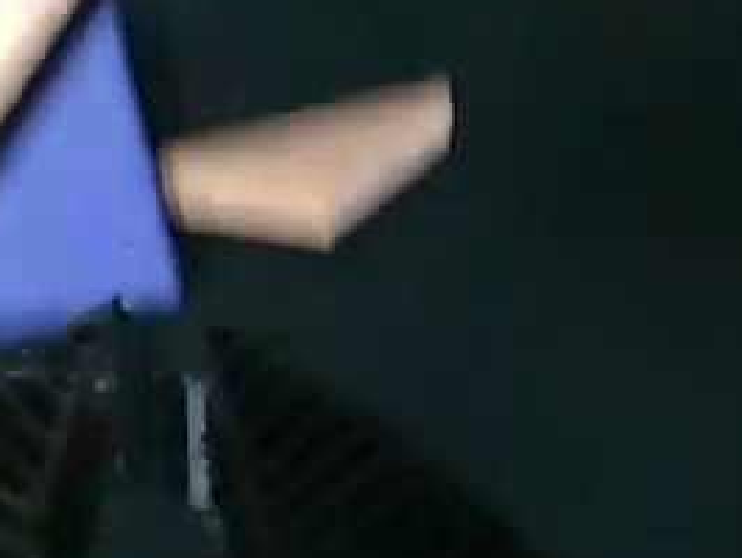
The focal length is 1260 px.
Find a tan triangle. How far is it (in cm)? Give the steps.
Position in the image: (305, 177)
Opposite edges: (174, 214), (447, 145)
Size in pixels = sqrt((447 - 174)**2 + (214 - 145)**2) = 282 px
Physical size ~ 4.5 cm
Distance = focal length * physical size / size in pixels = 1260 * 4.5 / 282 = 20.1 cm
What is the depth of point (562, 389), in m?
0.219
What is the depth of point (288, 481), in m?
0.104
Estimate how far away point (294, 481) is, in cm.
10.4
